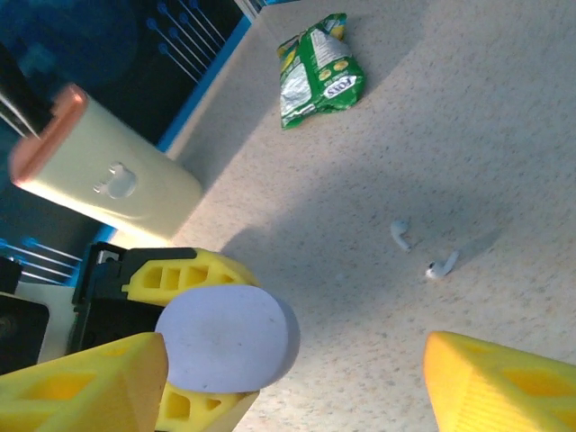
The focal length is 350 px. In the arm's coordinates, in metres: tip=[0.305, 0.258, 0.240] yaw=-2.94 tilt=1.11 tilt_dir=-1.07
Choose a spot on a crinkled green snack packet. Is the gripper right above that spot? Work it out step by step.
Crinkled green snack packet: at (322, 78)
Where the gripper would land: (453, 408)
Offset right in the image ≈ -0.062 m
Offset up in the image ≈ 0.382 m
Image right, in the arm's axes = (cos(yaw), sin(yaw)) = (cos(-2.94), sin(-2.94)) = (-0.980, -0.200)
Image up, in the arm's axes = (-sin(yaw), cos(yaw)) = (0.200, -0.980)
Move = offset right × image right + offset up × image up = -0.062 × (-0.980, -0.200) + 0.382 × (0.200, -0.980) = (0.137, -0.362) m
Target = tip + move = (0.305, 0.258) + (0.137, -0.362) = (0.442, -0.104) m
Distance to move = √(0.137² + (-0.362)²) = 0.387 m
Lined up (within 0.02 m)? 0.387 ≥ 0.02, so no
